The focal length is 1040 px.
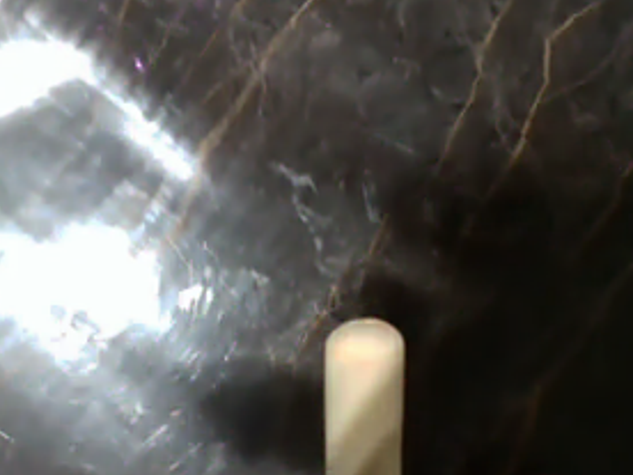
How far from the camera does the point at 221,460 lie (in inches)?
14.62

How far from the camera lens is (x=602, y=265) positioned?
38.4 centimetres

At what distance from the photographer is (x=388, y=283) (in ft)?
1.238

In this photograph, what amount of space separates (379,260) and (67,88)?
0.128 m

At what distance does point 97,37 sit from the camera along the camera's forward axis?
369 mm

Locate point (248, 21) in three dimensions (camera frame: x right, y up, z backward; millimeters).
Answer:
(-24, 76, -374)

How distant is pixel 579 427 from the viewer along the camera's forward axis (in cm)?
38.3

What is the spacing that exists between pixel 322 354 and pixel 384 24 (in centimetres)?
11.9

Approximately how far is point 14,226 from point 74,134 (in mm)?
40

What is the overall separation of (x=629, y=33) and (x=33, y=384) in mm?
244

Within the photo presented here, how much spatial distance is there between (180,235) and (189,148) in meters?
0.031

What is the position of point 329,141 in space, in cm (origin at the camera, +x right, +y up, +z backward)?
(0.4, 3.4, -37.6)

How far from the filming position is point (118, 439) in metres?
0.368

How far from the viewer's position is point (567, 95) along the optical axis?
383mm

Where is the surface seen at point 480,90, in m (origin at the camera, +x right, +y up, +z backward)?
(0.057, 0.051, -0.381)

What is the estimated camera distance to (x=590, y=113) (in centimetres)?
38.4

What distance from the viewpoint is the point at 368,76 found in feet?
1.238

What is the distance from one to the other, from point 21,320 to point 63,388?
29mm
